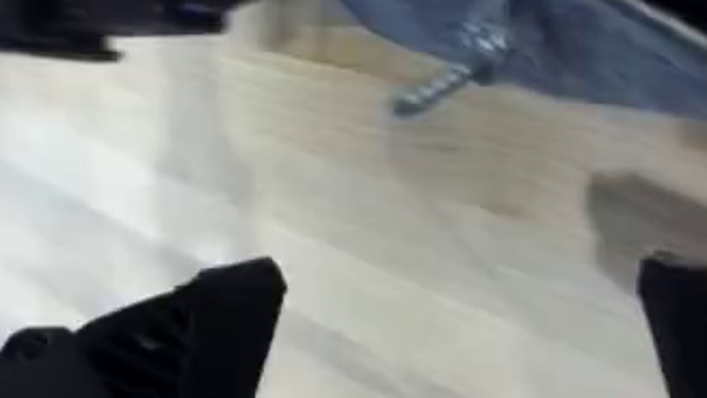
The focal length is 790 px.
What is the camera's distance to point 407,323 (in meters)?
0.381

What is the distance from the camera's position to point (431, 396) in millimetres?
377

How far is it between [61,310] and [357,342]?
0.335m

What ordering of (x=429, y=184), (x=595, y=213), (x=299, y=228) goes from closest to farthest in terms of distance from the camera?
(x=595, y=213)
(x=429, y=184)
(x=299, y=228)

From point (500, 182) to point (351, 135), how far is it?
92 mm

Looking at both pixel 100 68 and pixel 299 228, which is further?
pixel 100 68

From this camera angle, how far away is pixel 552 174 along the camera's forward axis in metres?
0.311

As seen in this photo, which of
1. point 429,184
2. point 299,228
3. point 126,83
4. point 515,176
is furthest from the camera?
point 126,83

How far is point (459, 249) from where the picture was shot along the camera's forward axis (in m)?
0.352

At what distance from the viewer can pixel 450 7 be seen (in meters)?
0.255

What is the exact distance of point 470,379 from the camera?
0.357 meters

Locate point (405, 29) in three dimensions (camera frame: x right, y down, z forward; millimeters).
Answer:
(20, -62, 293)

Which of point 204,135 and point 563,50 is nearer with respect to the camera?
point 563,50

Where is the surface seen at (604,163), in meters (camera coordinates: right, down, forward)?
(0.096, -0.014, 0.294)

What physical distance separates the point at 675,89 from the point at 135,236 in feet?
1.379

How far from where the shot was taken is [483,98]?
33.1 cm

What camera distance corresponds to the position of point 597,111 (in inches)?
11.51

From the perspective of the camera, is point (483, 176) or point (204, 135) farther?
point (204, 135)

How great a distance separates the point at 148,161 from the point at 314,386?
0.628 ft

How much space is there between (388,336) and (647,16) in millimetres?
236

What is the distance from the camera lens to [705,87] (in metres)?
0.199

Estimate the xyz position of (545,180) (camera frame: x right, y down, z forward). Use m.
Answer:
(0.078, -0.008, 0.314)

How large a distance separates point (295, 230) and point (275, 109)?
2.58 inches
